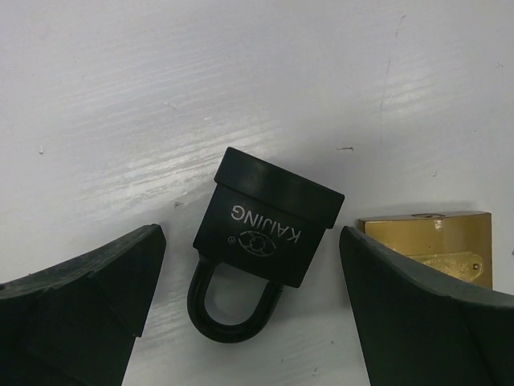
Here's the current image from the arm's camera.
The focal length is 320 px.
Q: In the camera image, which way does the gripper travel when it goes straight from the brass padlock at pixel (452, 243) over to the black padlock at pixel (268, 216): left or right?
a. left
b. right
A: a
Q: If crop_x is updated from the brass padlock at pixel (452, 243)'s center x to the black padlock at pixel (268, 216)'s center x, does the crop move toward the right or left?
a. left
b. right
A: a
